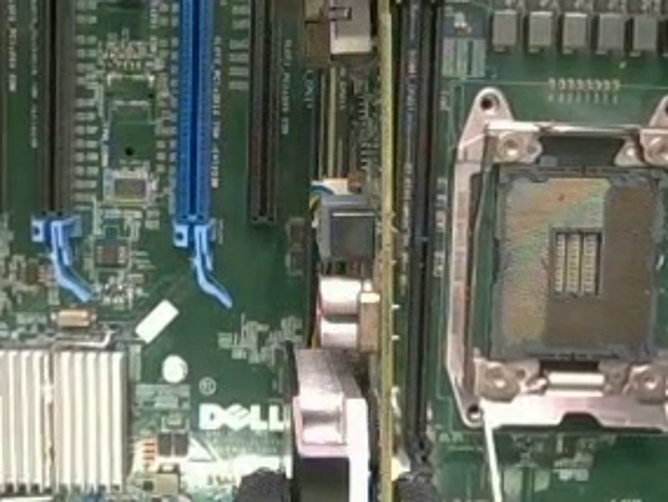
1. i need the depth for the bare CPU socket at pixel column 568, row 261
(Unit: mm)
Approx. 284 mm.
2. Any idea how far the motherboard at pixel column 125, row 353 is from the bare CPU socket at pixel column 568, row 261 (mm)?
Approx. 137 mm.
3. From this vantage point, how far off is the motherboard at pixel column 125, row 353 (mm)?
Approx. 277 mm.
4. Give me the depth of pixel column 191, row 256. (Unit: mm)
Approx. 274 mm.
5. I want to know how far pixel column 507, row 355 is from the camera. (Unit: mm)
Approx. 285 mm.
